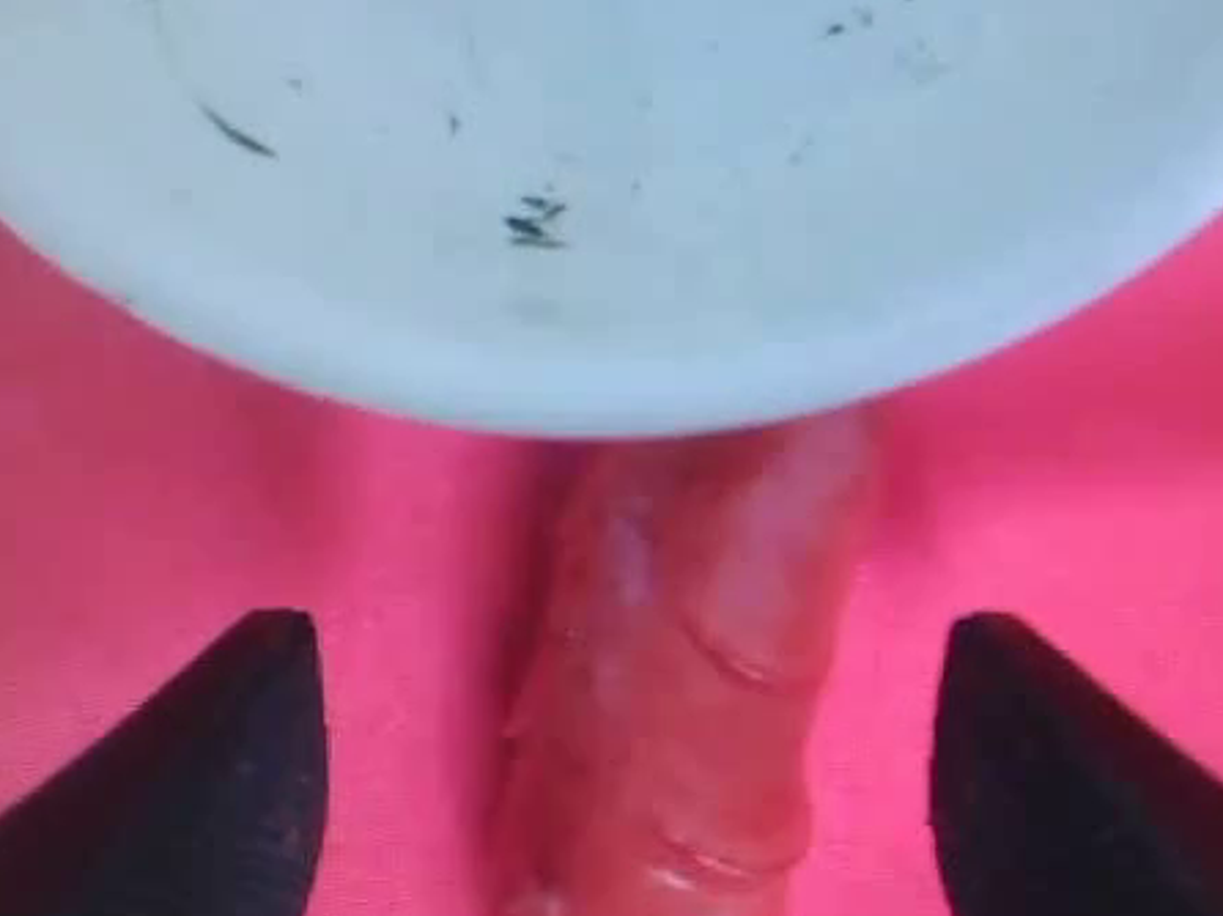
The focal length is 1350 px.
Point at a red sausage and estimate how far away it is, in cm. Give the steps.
Pixel: (651, 824)
Edges: (520, 705), (805, 750)
Apparent size = √((805 − 520)² + (750 − 705)²) = 289 px
Physical size ≈ 2.6 cm
Depth = focal length × physical size ÷ apparent size = 1350 × 2.6 ÷ 289 = 12.1 cm
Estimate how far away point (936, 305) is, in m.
0.094
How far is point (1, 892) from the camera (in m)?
0.074
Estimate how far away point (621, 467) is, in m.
0.126
